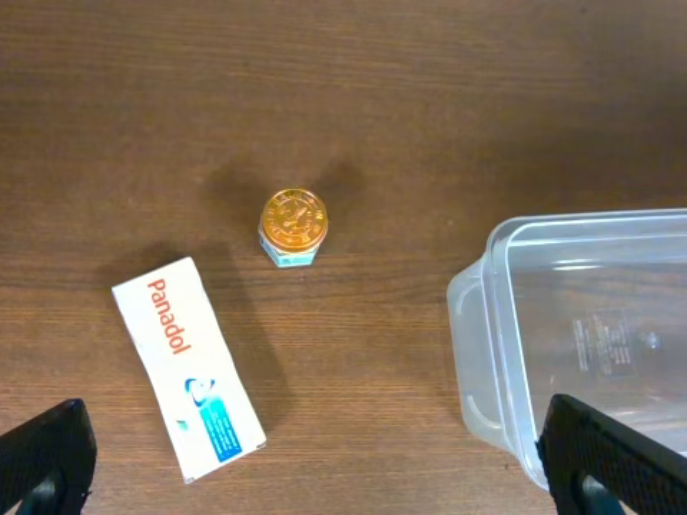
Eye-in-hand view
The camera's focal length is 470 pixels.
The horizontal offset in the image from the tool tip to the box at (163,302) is 9.5 centimeters left.
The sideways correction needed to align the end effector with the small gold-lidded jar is 1.7 centimeters left.
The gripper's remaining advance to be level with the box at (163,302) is 16.6 centimeters.
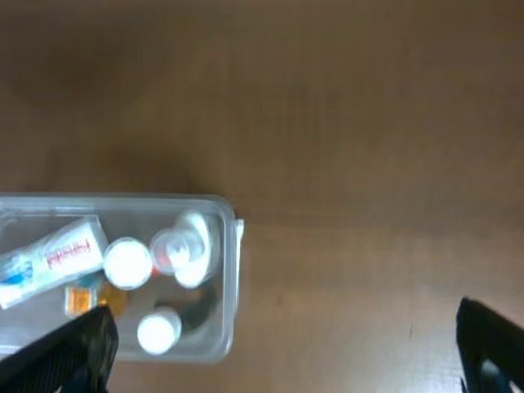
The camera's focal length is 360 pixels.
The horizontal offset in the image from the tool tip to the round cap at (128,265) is 10.3 centimeters left.
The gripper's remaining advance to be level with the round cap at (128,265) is 13.5 centimeters.
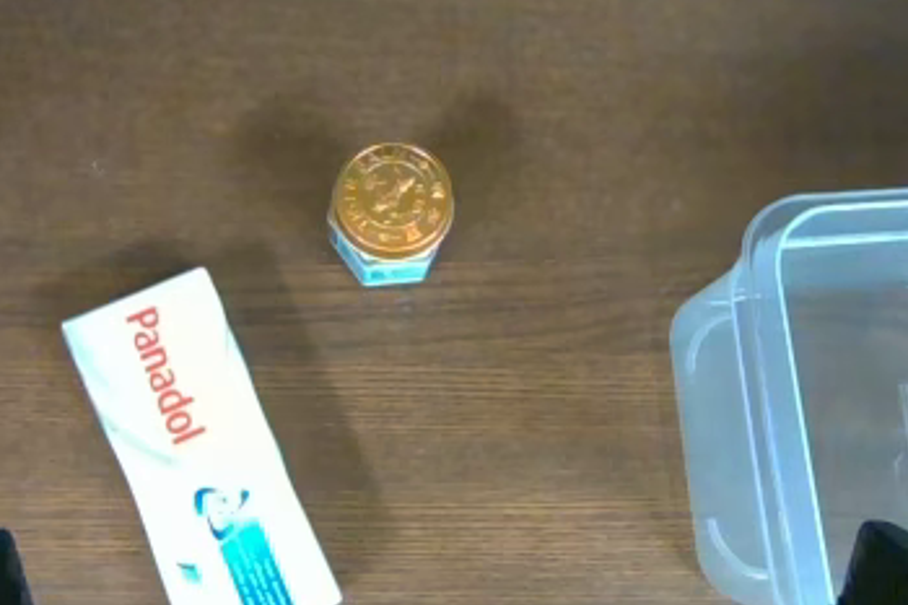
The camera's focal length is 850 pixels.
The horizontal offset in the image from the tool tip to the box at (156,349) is 9.4 centimeters left.
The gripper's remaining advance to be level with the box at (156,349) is 16.7 centimeters.
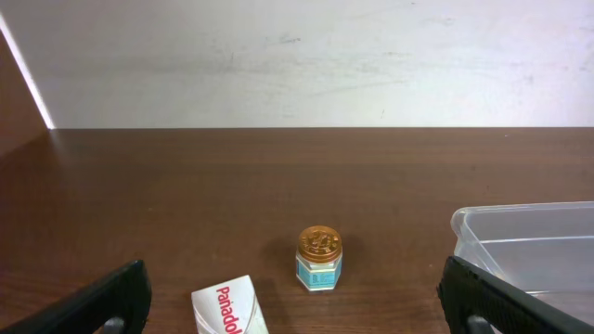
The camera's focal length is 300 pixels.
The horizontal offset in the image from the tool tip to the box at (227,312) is 5.4 centimeters left.
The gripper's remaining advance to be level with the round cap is 14.1 centimeters.
